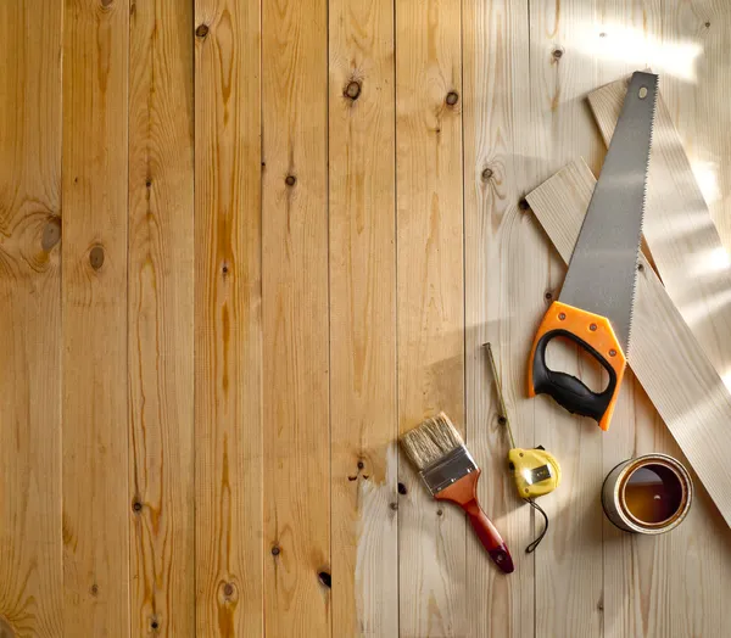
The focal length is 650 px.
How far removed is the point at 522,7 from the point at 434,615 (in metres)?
1.08

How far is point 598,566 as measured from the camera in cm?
112

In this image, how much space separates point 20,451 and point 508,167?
1041mm

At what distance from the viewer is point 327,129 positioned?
3.85 feet

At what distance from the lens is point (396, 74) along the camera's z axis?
117 cm

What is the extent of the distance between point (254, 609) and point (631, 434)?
73cm

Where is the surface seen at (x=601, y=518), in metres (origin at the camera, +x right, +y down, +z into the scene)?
(0.40, 0.34, 1.12)

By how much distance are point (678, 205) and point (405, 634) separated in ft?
2.89

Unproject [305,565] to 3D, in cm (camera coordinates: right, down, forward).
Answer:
(-11, 44, 116)

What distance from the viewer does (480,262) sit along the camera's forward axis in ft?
3.79

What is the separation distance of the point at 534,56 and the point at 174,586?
3.76 ft

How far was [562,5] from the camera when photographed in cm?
117

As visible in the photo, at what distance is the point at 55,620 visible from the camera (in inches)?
47.7

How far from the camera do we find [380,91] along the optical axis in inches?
46.1

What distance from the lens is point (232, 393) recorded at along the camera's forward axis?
1.18m

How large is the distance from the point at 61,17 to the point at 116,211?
15.4 inches

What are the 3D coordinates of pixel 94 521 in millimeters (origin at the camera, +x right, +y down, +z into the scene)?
(-499, 374, 1206)

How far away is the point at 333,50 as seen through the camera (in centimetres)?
118
